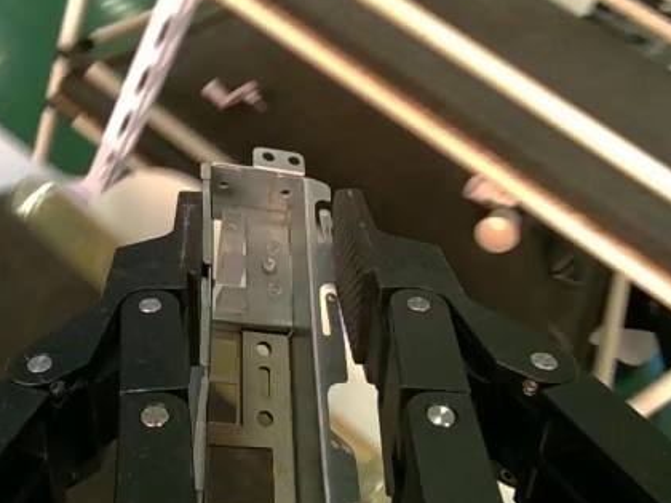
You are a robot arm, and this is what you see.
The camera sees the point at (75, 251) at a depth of 45.8 cm.
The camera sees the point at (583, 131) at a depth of 86.8 cm.
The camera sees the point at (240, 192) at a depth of 17.9 cm.
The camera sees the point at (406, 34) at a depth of 92.8 cm.
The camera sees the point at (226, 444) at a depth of 14.0 cm.
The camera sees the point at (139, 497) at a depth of 8.3 cm.
